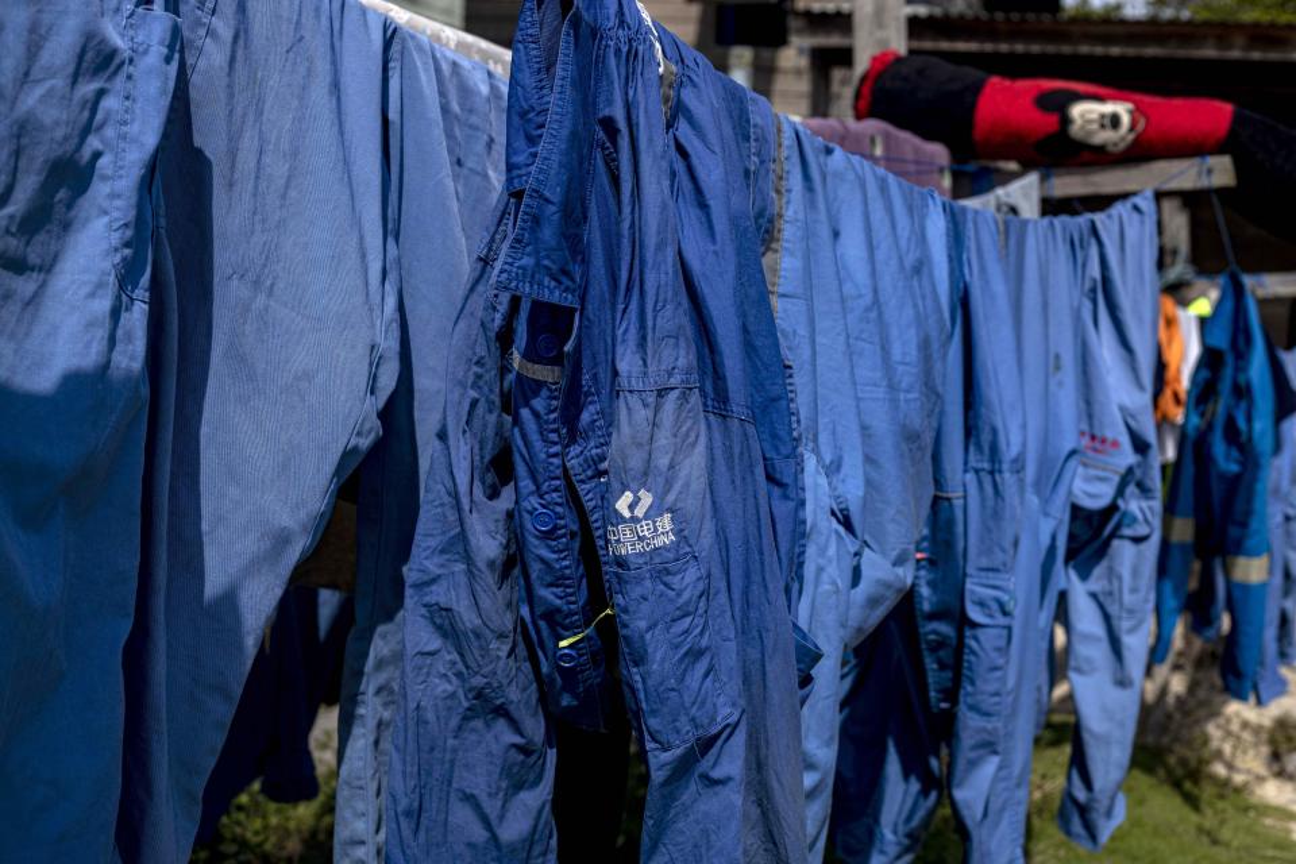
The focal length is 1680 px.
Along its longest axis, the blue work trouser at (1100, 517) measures 0.98 m.
